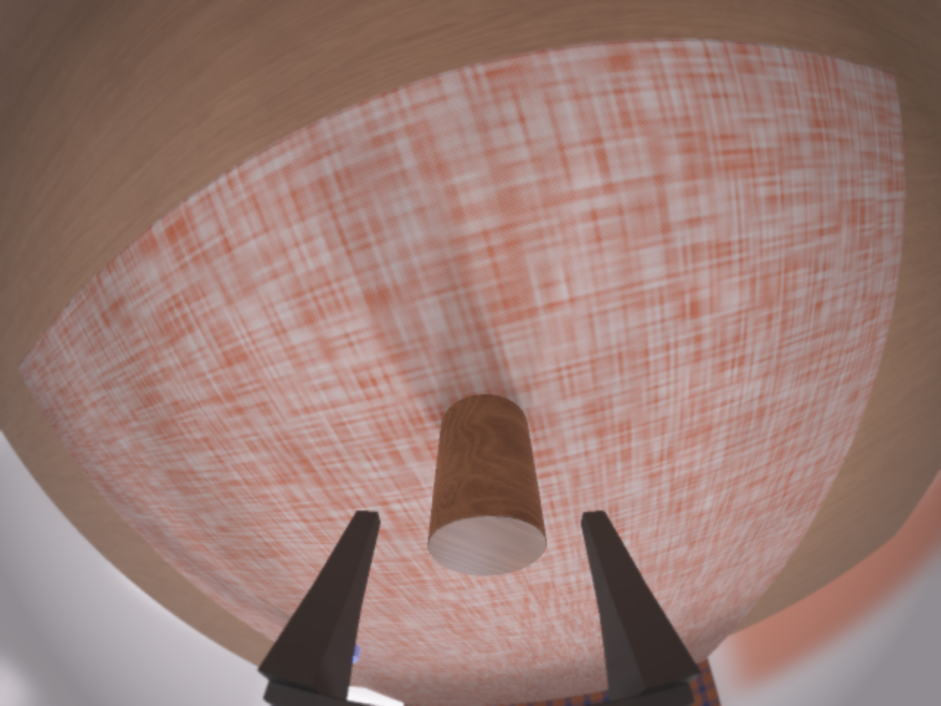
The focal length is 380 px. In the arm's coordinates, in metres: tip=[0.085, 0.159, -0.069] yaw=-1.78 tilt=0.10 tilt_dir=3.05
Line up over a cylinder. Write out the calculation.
Cylinder: pixel (485, 490)
Going straight down, the gripper lands at: (480, 519)
Error right in the image: about 0.002 m
Error up in the image: about 0.002 m
Image right, in the arm's axes = (cos(yaw), sin(yaw)) = (cos(-1.78), sin(-1.78)) = (-0.208, -0.978)
Image up, in the arm's axes = (-sin(yaw), cos(yaw)) = (0.978, -0.208)
Move = error right * image right + error up * image up = 0.002 * (-0.208, -0.978) + 0.002 * (0.978, -0.208) = (0.002, -0.002) m
Target = tip + move = (0.085, 0.159) + (0.002, -0.002) = (0.087, 0.157) m
Length of the move = sqrt(0.002^2 + (-0.002)^2) = 0.003 m
Lined up before the move (within 0.02 m)? 0.003 < 0.02, so yes
